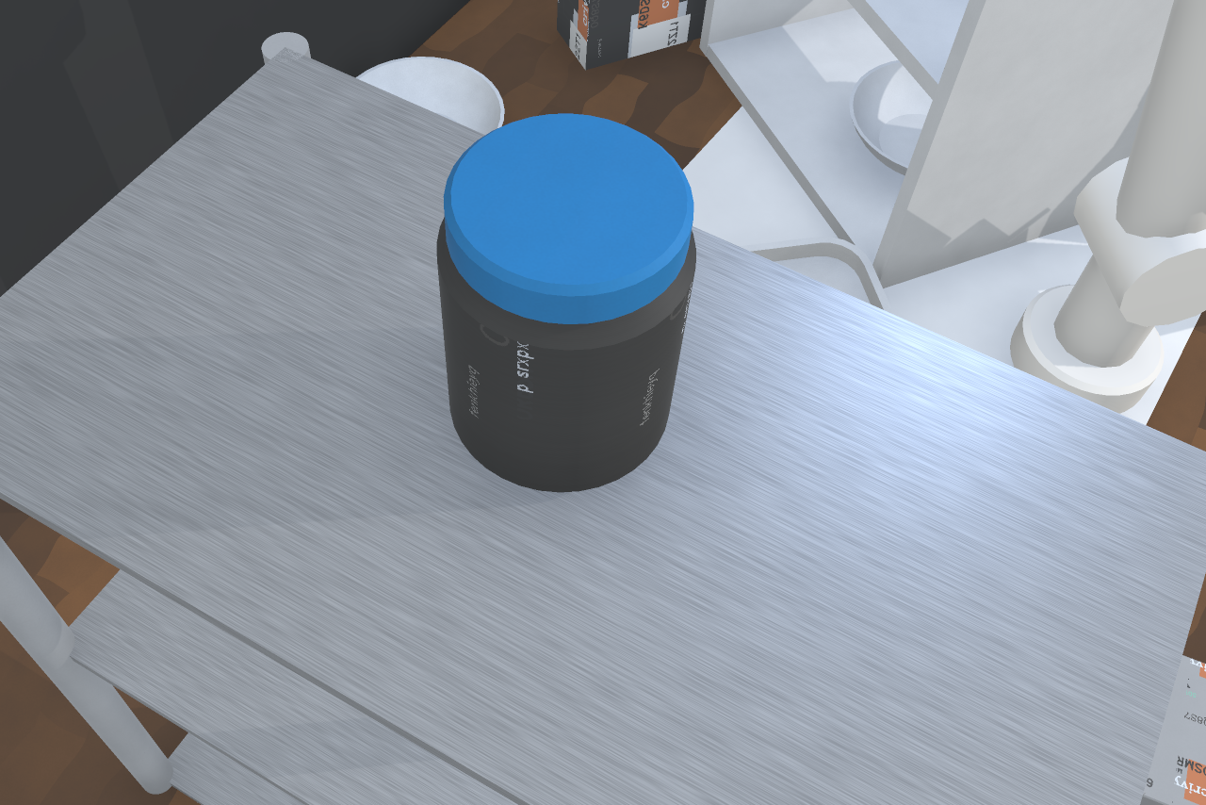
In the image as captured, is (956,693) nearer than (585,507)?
Yes

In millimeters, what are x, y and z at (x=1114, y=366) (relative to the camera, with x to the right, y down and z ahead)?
(358, -25, 833)

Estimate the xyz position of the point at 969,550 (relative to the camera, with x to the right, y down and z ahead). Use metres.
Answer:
(0.113, 0.045, 0.367)

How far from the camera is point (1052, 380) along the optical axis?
32.86 inches

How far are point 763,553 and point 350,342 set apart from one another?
0.502 ft

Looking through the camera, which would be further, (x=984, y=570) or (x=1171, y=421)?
(x=1171, y=421)

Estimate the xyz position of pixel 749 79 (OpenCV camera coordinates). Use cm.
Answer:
(12.5, -27.6, 101.9)

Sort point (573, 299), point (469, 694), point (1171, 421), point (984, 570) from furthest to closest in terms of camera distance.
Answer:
point (1171, 421) → point (984, 570) → point (469, 694) → point (573, 299)

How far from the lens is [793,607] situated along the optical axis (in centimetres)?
35.2

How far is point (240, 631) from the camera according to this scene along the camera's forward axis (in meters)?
0.338

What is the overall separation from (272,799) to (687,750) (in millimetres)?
414

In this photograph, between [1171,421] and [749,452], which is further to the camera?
[1171,421]

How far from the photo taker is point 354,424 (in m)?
0.380

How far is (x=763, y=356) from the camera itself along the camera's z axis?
0.405 metres

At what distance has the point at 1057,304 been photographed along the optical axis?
864mm

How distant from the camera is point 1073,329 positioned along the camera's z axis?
32.49 inches

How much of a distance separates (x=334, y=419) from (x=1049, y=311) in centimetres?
63.3

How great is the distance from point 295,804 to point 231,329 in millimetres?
364

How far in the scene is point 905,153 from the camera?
97.2 centimetres

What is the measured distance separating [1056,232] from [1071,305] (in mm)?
153

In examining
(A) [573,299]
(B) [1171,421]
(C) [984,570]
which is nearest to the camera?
(A) [573,299]

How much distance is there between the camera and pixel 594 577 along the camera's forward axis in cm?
35.4

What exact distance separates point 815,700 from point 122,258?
0.901 ft
